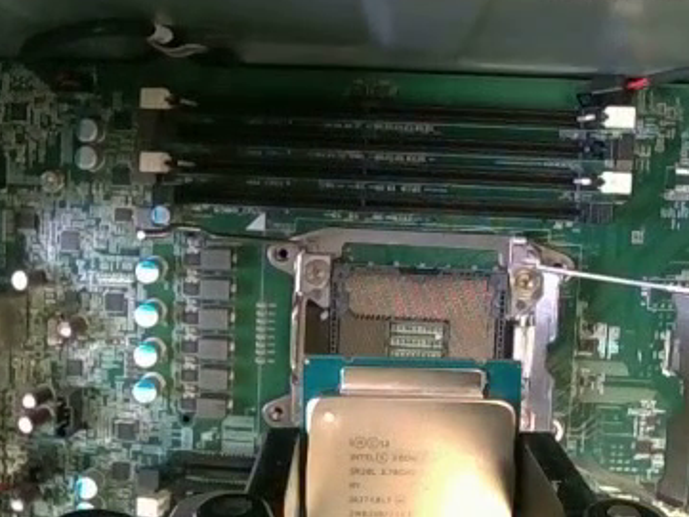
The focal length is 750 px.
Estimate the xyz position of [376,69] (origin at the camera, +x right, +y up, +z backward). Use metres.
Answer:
(0.011, 0.065, -0.256)

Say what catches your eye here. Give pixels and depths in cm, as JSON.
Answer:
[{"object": "cpu", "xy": [407, 487], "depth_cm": 14.1}, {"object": "socket", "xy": [415, 323], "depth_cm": 25.6}]

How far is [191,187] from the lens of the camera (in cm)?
26.1

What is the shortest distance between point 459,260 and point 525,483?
0.12 m

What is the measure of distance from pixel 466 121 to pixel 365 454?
14.3 cm

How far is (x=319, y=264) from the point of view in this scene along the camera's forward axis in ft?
0.84

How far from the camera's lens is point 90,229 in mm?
268

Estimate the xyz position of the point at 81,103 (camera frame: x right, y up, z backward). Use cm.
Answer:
(-9.3, 5.5, -26.4)

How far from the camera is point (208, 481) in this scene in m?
0.27

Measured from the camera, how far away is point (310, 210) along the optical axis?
261 mm

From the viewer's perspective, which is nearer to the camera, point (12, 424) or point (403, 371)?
point (403, 371)

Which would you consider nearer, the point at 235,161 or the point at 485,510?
the point at 485,510

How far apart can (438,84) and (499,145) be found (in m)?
0.03

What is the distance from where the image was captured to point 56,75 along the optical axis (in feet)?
0.85

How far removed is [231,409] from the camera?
0.882 feet

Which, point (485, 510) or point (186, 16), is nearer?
point (485, 510)

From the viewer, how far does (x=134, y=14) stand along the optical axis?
20.4cm

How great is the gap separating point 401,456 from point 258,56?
157 mm
